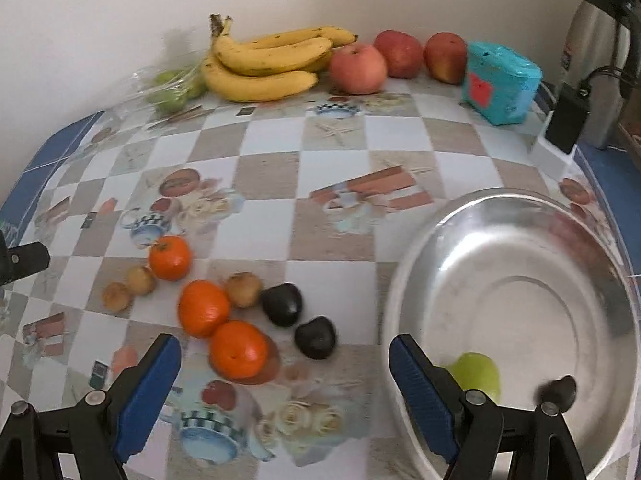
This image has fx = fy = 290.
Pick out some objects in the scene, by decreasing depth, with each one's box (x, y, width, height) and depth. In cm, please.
1. green fruit: [153, 69, 31, 17], 41.9 cm
2. green fruit: [188, 70, 18, 30], 38.0 cm
3. green fruit: [146, 87, 42, 27], 36.8 cm
4. yellow banana bunch: [201, 51, 117, 51], 33.8 cm
5. yellow banana bunch: [212, 17, 120, 59], 31.4 cm
6. yellow banana bunch: [242, 26, 115, 23], 30.7 cm
7. red apple: [373, 30, 51, 48], 29.3 cm
8. red apple: [330, 43, 57, 52], 28.4 cm
9. red apple: [424, 32, 43, 53], 27.7 cm
10. green fruit: [446, 352, 54, 51], 12.8 cm

